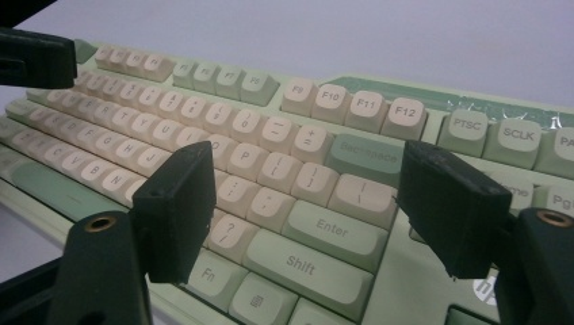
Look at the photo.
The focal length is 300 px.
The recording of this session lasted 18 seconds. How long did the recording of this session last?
The recording of this session lasted 18 seconds.

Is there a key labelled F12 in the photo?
Yes, there is.

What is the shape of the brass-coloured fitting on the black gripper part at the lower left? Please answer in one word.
Round

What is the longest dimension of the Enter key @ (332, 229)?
39 mm

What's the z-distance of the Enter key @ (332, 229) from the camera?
119 mm

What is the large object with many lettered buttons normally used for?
Typing on a computer.

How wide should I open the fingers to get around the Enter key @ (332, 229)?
16 mm

